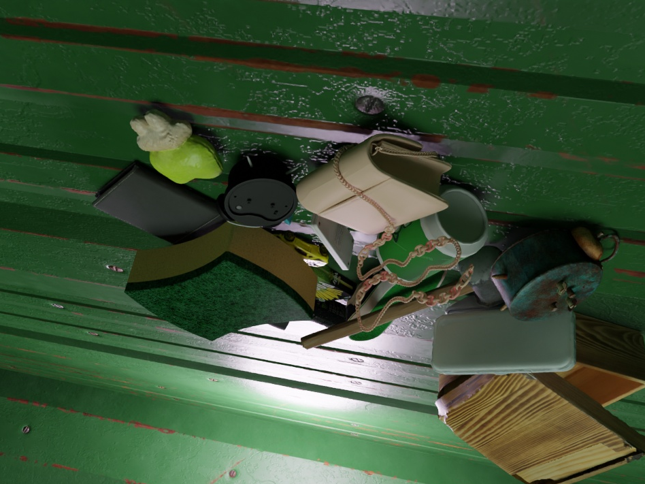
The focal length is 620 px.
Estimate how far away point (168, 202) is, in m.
0.922
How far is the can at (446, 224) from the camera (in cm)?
76.1
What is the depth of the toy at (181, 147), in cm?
73.5
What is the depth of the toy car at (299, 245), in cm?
95.3
